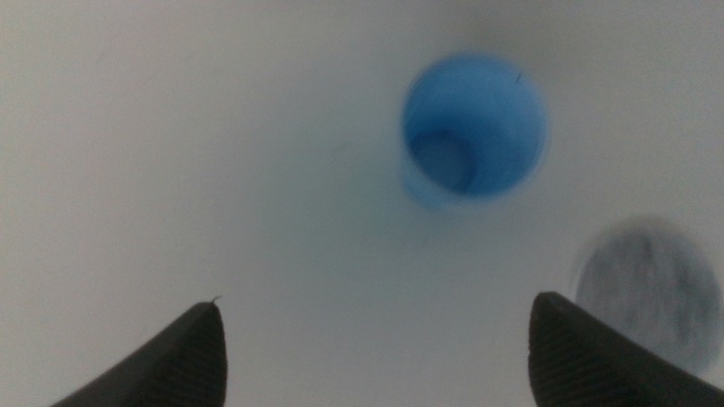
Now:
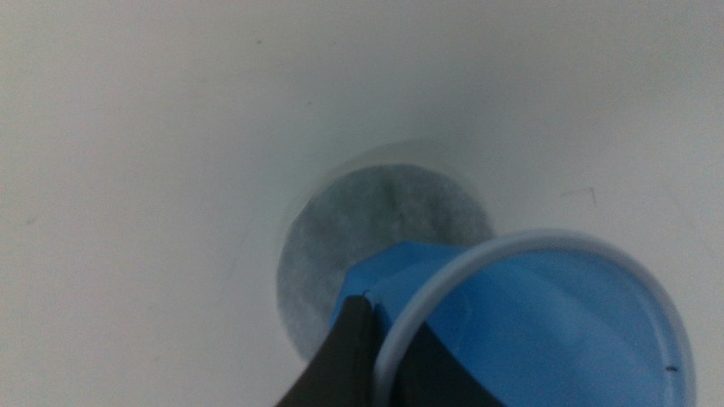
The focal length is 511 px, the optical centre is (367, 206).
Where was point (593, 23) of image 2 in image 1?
out of view
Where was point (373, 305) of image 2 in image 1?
on the gripper
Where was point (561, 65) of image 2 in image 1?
out of view
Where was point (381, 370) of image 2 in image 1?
on the gripper
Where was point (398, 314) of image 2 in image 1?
on the gripper
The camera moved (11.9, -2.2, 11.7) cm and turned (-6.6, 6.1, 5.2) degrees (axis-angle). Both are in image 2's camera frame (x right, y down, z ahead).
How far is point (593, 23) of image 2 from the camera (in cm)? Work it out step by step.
Same point in image 1: out of view, so can't triangulate
Depth ≈ 22.2 cm
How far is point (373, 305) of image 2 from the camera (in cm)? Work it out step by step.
Same point in image 1: it moves with the camera, so can't triangulate
Depth ≈ 11.3 cm
